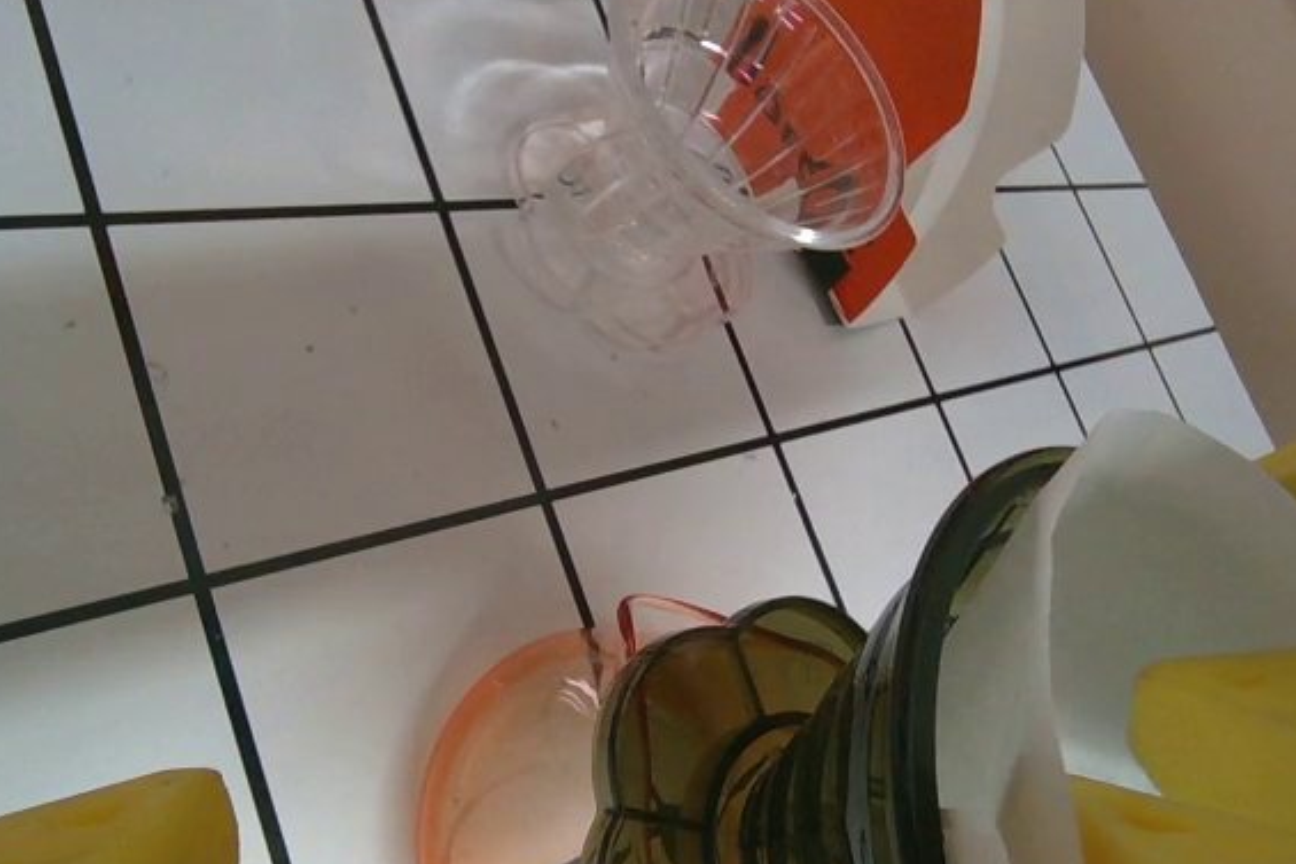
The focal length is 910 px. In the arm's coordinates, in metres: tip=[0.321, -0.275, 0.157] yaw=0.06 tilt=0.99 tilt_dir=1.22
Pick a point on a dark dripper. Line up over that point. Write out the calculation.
Dark dripper: pixel (794, 851)
Going straight down, the gripper lands at: (288, 848)
Error right in the picture ~ 0.047 m
Error up in the picture ~ -0.002 m
Picture right, in the arm's axes = (cos(yaw), sin(yaw)) = (cos(0.06), sin(0.06)) = (0.998, 0.060)
Picture up, in the arm's axes = (-sin(yaw), cos(yaw)) = (-0.060, 0.998)
Move = error right * picture right + error up * picture up = 0.047 * (0.998, 0.060) + (-0.002) * (-0.060, 0.998) = (0.047, 0.001) m
Target = tip + move = (0.321, -0.275) + (0.047, 0.001) = (0.368, -0.274) m
Distance to move = sqrt(0.047**2 + 0.001**2) = 0.047 m
Lined up to begin with (within 0.02 m)? 0.047 >= 0.02, so no
